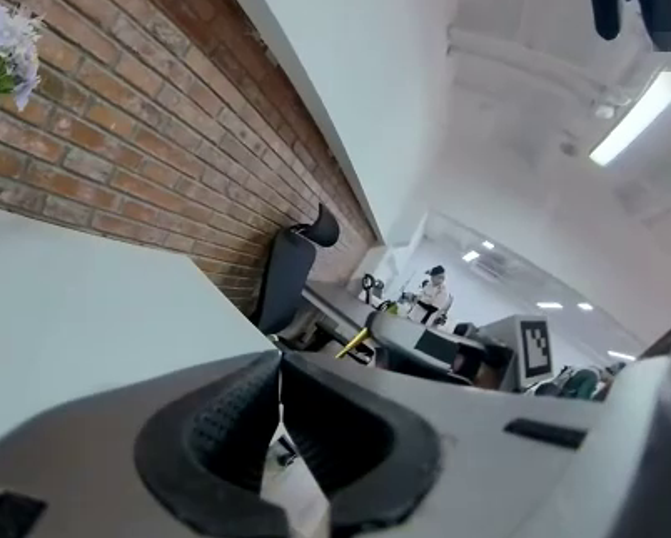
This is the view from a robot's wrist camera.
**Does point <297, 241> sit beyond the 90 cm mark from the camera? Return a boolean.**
True

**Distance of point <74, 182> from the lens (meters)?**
It's about 0.350 m away.

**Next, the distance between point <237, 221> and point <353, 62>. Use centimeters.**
73.9 cm

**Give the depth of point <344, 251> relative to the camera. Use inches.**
It's about 93.7 in away.

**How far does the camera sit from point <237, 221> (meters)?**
Looks like 0.912 m.

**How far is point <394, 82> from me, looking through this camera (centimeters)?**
Roughly 107.6 cm.

